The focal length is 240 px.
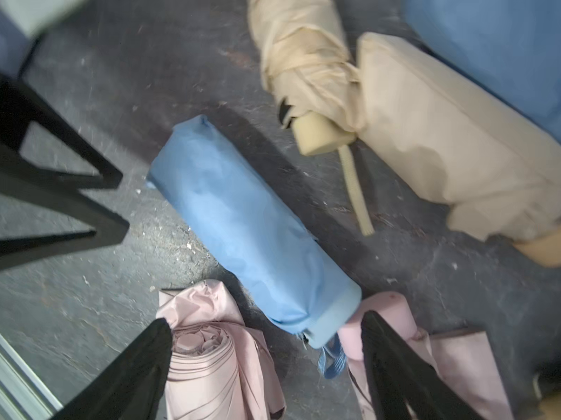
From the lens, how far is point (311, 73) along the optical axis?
0.150 metres

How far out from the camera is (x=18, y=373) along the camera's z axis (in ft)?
0.819

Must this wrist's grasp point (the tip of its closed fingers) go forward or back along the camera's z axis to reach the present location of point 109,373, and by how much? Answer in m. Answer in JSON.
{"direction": "back", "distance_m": 0.029}

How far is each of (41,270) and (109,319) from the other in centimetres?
9.5

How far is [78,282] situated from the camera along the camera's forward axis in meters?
0.239

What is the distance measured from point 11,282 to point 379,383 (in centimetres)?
38.0

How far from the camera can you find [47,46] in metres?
0.219

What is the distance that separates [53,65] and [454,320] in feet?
1.451

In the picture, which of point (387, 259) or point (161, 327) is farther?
point (387, 259)

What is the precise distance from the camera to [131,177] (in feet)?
0.731

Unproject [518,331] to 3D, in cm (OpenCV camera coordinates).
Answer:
(18.5, 8.9, 20.6)

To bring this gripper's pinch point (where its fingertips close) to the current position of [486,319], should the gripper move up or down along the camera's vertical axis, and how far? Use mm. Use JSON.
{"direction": "down", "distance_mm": 34}

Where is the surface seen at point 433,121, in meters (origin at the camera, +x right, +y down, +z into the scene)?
(0.089, -0.049, 0.146)

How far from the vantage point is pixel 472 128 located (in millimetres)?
140

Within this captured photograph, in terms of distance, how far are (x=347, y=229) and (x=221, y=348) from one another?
0.132 metres

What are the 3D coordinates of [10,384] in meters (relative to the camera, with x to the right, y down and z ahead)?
(-0.310, 0.188, 0.248)

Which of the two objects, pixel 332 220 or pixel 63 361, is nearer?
pixel 332 220

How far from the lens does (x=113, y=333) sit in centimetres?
23.8

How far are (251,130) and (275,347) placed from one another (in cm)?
17.6

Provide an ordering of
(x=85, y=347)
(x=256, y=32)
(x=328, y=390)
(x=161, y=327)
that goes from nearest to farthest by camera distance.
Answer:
(x=161, y=327) → (x=256, y=32) → (x=328, y=390) → (x=85, y=347)

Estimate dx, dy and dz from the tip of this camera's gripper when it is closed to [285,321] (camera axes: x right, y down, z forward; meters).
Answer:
(0.011, 0.022, 0.066)

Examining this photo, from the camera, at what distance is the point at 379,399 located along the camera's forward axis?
82 millimetres

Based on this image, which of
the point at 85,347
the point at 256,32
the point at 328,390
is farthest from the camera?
the point at 85,347

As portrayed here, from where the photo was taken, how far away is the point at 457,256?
0.678ft

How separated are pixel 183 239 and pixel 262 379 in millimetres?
130

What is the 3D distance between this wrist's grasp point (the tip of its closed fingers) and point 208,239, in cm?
8.2
